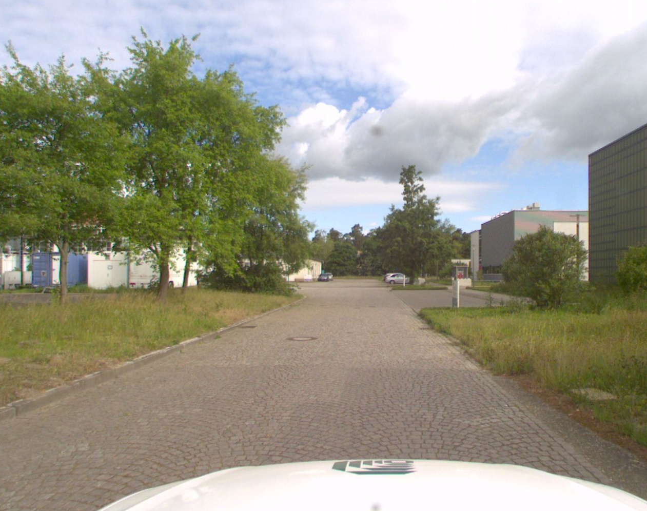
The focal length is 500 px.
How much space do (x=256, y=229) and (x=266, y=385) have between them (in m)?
25.1

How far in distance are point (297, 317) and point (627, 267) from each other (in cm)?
1143

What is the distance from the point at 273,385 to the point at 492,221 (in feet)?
211

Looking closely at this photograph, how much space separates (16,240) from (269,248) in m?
15.1

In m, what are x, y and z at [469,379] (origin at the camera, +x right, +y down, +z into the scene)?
(2.13, 1.78, 6.98)

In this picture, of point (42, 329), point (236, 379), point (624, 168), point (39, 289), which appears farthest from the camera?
point (39, 289)

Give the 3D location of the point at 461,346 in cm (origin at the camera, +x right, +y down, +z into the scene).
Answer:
(301, 194, 1046)

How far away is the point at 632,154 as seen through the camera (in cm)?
3023

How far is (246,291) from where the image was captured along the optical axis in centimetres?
2863

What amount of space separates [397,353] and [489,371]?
240cm

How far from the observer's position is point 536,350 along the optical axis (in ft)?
22.4

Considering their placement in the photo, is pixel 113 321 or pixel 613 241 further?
pixel 613 241

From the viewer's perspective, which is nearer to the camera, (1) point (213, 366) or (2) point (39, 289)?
(1) point (213, 366)

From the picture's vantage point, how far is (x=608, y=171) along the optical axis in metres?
33.4

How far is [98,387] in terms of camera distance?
24.6 feet

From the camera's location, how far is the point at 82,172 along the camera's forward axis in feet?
54.1

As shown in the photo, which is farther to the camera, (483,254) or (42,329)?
(483,254)

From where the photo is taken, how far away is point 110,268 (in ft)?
125

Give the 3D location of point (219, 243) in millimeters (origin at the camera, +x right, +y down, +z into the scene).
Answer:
(-3931, -437, 19735)

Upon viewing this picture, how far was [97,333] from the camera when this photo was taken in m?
11.1

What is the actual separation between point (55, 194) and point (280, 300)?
41.1 feet

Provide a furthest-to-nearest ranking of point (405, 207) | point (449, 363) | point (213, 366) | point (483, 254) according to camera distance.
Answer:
point (483, 254), point (405, 207), point (213, 366), point (449, 363)

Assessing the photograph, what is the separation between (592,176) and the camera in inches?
1414
